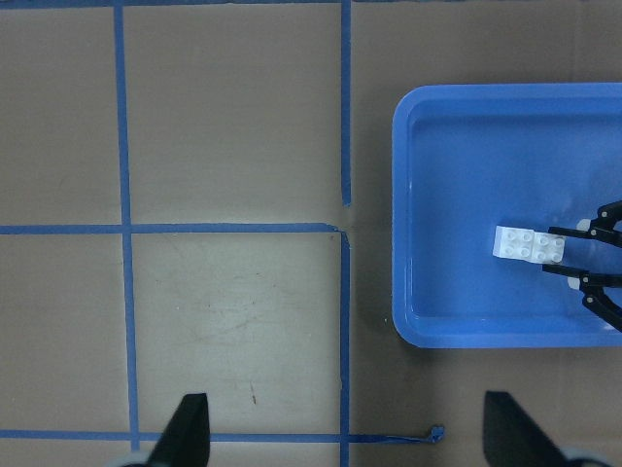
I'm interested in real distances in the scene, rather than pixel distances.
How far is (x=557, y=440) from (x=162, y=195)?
0.52 metres

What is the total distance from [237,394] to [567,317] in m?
0.38

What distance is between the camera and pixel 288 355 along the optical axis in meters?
0.51

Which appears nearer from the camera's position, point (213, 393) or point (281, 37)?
point (281, 37)

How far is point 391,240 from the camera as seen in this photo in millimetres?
491

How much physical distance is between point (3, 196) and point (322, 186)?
1.162 feet

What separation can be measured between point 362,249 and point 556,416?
0.29 m

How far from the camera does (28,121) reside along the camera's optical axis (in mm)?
491

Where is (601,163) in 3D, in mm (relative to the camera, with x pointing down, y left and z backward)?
(-76, -305, -477)

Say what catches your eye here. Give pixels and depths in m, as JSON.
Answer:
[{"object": "tray", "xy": [403, 195], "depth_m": 0.455}]

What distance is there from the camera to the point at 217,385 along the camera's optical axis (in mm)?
511

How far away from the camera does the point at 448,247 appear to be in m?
0.49

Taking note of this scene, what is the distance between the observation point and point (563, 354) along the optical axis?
0.50 metres

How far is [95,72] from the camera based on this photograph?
48.5 cm

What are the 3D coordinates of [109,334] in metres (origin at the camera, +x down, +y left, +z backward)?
(0.112, 0.231, -0.509)

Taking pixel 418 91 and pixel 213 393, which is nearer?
pixel 418 91

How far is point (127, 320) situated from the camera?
507 mm
